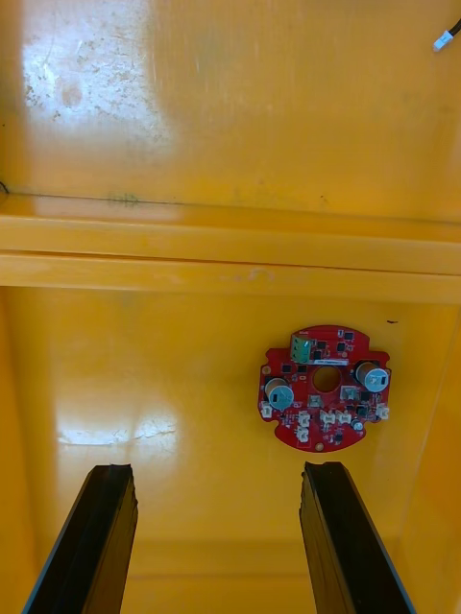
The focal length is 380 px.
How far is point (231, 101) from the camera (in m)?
0.209
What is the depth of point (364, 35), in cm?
20.2
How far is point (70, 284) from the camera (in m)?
0.171
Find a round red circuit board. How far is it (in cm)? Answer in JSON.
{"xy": [317, 390], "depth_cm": 25.7}
